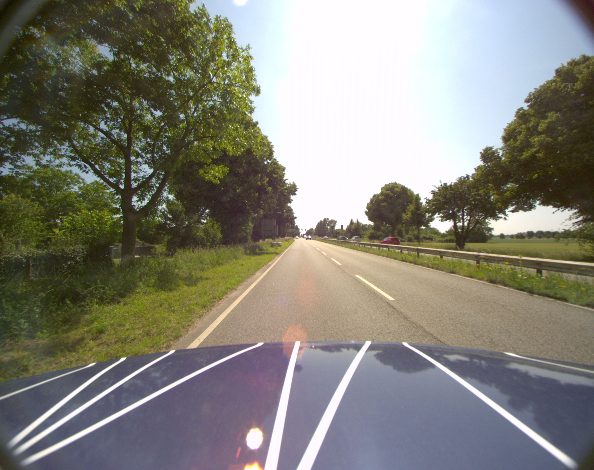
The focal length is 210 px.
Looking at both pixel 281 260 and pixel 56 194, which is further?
pixel 56 194

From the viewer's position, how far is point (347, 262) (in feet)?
41.5

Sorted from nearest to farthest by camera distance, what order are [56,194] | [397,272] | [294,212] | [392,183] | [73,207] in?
1. [397,272]
2. [73,207]
3. [56,194]
4. [392,183]
5. [294,212]

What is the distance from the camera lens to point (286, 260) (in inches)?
556

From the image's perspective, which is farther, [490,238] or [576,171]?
[490,238]

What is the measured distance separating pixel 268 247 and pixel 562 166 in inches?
930

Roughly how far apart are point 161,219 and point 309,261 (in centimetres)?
821

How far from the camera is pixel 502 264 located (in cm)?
678

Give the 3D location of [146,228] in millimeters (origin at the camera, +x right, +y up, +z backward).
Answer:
(-6876, 413, -9475)

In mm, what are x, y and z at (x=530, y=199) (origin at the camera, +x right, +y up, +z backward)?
(21604, 3528, -19394)

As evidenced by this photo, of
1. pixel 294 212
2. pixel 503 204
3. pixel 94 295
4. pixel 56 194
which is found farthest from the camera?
pixel 294 212

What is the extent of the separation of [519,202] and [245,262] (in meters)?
24.2

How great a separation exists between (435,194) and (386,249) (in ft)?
52.2

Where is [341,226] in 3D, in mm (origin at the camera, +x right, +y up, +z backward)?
(6973, 1784, -33492)

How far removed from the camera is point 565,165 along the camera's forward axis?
12.4 metres

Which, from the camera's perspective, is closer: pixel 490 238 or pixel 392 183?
pixel 392 183

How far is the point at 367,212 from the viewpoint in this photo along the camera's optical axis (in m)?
54.5

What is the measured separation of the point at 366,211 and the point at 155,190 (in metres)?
51.8

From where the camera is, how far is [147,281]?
20.5 feet

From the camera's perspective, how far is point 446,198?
88.6 ft

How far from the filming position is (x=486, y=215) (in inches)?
952

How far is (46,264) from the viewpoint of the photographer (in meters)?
11.6

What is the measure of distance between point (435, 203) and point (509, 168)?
1069 centimetres
